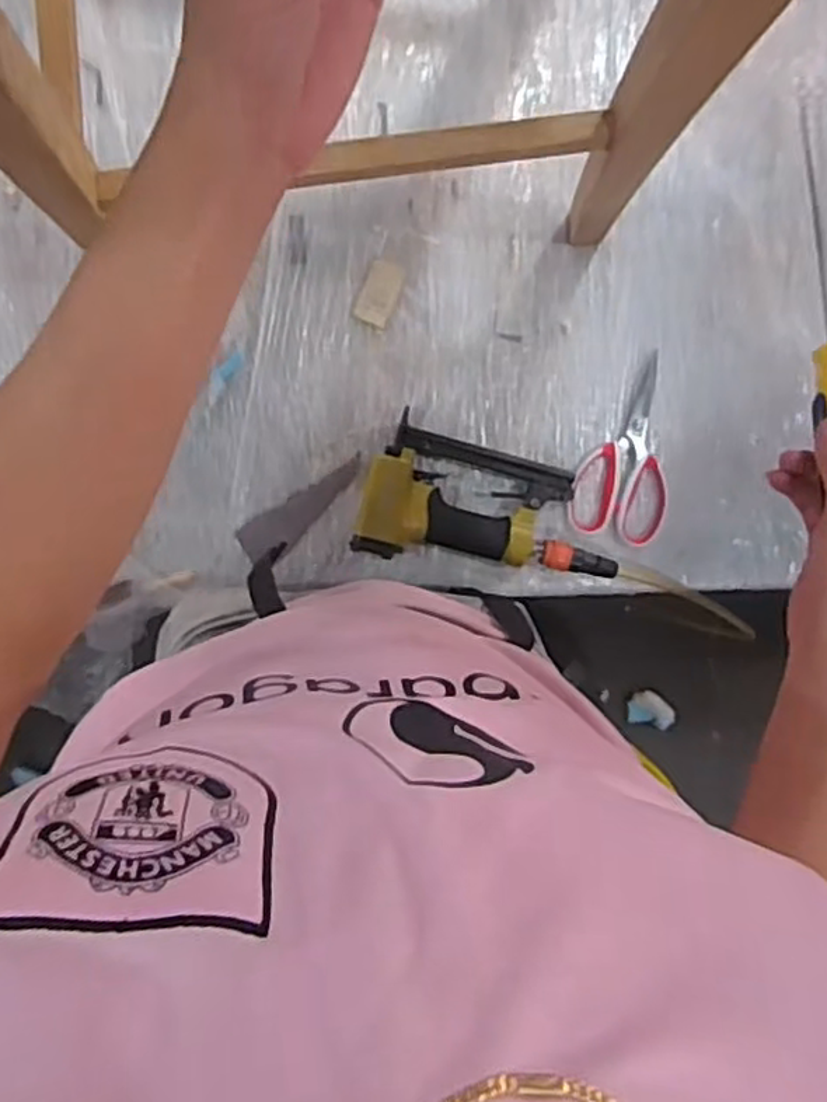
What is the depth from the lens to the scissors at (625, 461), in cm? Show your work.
Opposite edges: (657, 352), (612, 531)
True size across the line of sight ≈ 18.3 cm
Apparent size = √((657 − 612)² + (531 − 352)²) = 185 px
Focal length ≈ 890 px
Depth = focal length × true size ÷ apparent size = 890 × 18.3 ÷ 185 = 88.0 cm
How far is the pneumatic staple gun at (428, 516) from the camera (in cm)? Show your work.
Opposite edges: (359, 506), (618, 567)
True size across the line of sight ≈ 25.3 cm
Apparent size = √((618 − 359)² + (567 − 506)²) = 266 px
Depth = focal length × true size ÷ apparent size = 890 × 25.3 ÷ 266 = 84.7 cm
